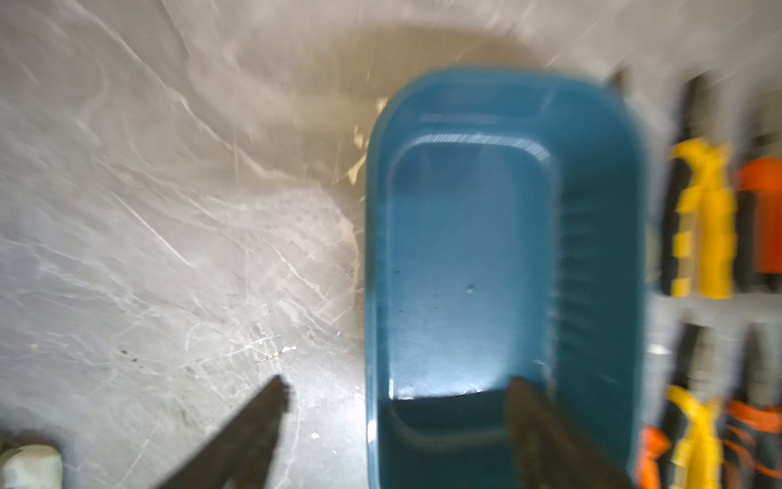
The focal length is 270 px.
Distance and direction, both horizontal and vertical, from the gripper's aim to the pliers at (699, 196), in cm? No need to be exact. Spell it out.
twenty-six centimetres to the right and one centimetre up
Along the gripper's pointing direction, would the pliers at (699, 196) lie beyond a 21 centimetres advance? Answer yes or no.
no
